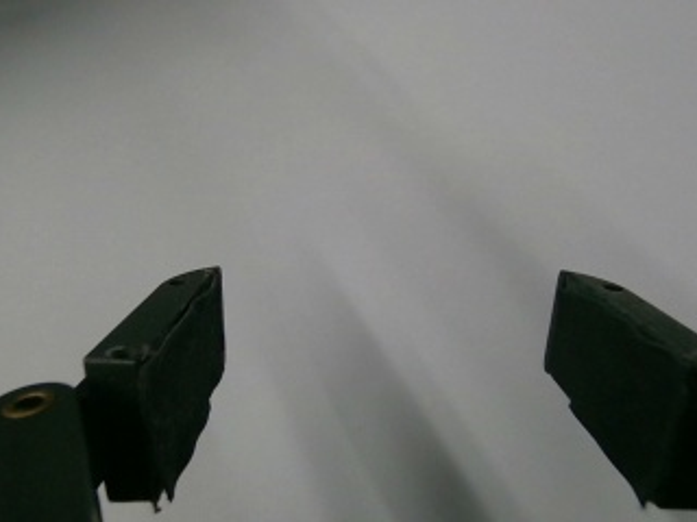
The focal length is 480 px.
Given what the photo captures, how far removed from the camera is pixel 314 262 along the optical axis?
0.178 meters

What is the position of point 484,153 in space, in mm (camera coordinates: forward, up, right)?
(192, 43, 55)

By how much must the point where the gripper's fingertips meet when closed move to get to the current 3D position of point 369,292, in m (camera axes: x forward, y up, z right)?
(0.055, -0.005, 0.001)

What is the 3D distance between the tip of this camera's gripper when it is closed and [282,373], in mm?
62

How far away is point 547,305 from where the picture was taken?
154 mm

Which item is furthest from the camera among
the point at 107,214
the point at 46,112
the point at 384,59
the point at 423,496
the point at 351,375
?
the point at 46,112

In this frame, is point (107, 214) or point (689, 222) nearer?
point (689, 222)

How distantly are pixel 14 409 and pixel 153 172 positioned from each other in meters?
0.172

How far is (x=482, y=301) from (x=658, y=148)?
0.093 m

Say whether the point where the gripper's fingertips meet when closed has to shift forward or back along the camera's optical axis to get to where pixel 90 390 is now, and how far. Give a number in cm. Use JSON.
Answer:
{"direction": "back", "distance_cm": 4.6}

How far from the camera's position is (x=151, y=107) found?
0.803ft

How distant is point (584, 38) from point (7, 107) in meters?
0.308

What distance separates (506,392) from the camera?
14.3 cm

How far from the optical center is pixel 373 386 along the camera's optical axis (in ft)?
0.493

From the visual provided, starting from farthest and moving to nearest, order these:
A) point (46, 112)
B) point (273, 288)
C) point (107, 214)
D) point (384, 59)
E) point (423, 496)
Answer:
point (46, 112) > point (384, 59) > point (107, 214) > point (273, 288) > point (423, 496)

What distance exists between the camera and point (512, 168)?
0.608ft

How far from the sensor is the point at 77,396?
0.218 feet

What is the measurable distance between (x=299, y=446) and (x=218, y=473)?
2.6 cm

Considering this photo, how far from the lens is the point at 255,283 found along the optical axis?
0.177m

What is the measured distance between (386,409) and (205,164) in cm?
13.8

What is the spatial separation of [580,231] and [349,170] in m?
0.091

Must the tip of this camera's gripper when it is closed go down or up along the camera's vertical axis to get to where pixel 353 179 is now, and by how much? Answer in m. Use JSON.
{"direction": "up", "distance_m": 0.040}

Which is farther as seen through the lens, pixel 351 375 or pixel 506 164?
pixel 506 164

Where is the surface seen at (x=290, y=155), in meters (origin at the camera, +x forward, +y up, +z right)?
(0.209, 0.047, -0.026)

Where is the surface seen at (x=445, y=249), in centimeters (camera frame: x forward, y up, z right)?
(17.2, 0.4, 3.5)

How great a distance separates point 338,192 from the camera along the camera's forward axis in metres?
0.194
